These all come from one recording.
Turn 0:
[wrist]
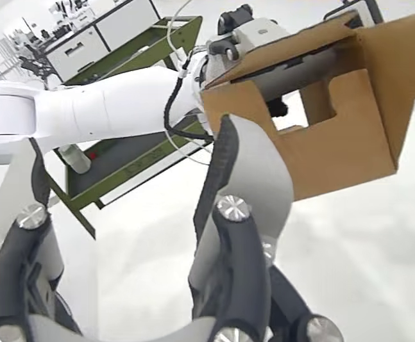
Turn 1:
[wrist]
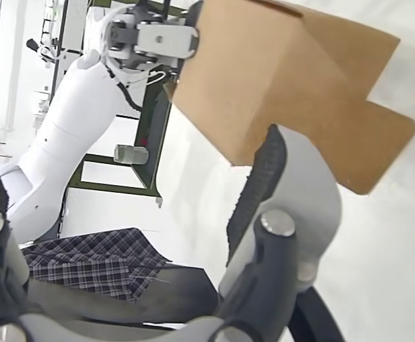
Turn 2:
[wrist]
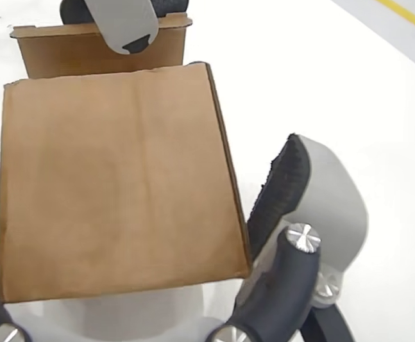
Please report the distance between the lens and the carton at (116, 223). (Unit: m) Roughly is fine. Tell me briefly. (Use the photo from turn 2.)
Looks like 0.09 m.
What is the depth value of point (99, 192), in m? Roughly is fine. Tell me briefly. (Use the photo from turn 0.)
Looks like 1.06 m.
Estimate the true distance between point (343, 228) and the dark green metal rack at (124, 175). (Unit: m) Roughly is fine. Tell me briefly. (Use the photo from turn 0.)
roughly 0.78 m
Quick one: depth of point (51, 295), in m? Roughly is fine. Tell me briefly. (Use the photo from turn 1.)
Close to 0.67 m.
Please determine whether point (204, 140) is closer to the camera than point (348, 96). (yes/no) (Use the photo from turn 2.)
Yes
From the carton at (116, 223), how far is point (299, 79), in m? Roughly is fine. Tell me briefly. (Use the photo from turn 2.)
Looks like 0.23 m.
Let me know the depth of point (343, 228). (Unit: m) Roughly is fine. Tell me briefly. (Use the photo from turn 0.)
It's roughly 0.45 m from the lens.
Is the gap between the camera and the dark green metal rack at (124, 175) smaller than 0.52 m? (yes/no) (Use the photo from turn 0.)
No
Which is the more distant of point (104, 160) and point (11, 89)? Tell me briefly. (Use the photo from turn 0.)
Point (104, 160), by depth.
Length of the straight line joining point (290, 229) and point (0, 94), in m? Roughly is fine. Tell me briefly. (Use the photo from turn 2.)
I get 0.24 m.
